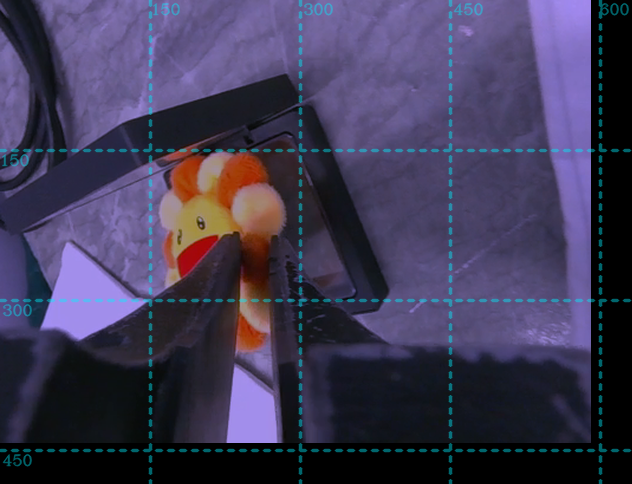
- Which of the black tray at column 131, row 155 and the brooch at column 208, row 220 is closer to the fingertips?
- The brooch.
